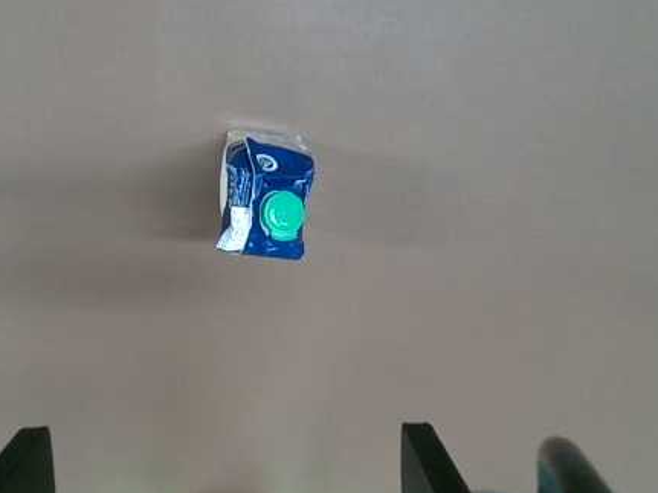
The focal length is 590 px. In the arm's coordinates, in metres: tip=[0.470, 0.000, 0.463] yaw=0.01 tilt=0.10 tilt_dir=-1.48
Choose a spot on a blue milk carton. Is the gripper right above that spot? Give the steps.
Blue milk carton: pixel (267, 167)
Where the gripper would land: (244, 221)
Offset right in the image ≈ 0.017 m
Offset up in the image ≈ 0.037 m
Image right, in the arm's axes = (cos(yaw), sin(yaw)) = (cos(0.01), sin(0.01)) = (1.000, 0.010)
Image up, in the arm's axes = (-sin(yaw), cos(yaw)) = (-0.010, 1.000)
Move = offset right × image right + offset up × image up = 0.017 × (1.000, 0.010) + 0.037 × (-0.010, 1.000) = (0.017, 0.037) m
New position = tip + move = (0.470, 0.000) + (0.017, 0.037) = (0.487, 0.037) m
Distance to move = √(0.017² + 0.037²) = 0.041 m
Lined up (within 0.02 m)? 0.041 ≥ 0.02, so no
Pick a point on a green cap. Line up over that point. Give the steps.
Green cap: pixel (281, 212)
Where the gripper would land: (244, 221)
Offset right in the image ≈ 0.027 m
Offset up in the image ≈ 0.006 m
Image right, in the arm's axes = (cos(yaw), sin(yaw)) = (cos(0.01), sin(0.01)) = (1.000, 0.010)
Image up, in the arm's axes = (-sin(yaw), cos(yaw)) = (-0.010, 1.000)
Move = offset right × image right + offset up × image up = 0.027 × (1.000, 0.010) + 0.006 × (-0.010, 1.000) = (0.027, 0.006) m
New position = tip + move = (0.470, 0.000) + (0.027, 0.006) = (0.497, 0.006) m
Distance to move = √(0.027² + 0.006²) = 0.028 m
Lined up already (within 0.02 m)? 0.028 ≥ 0.02, so no
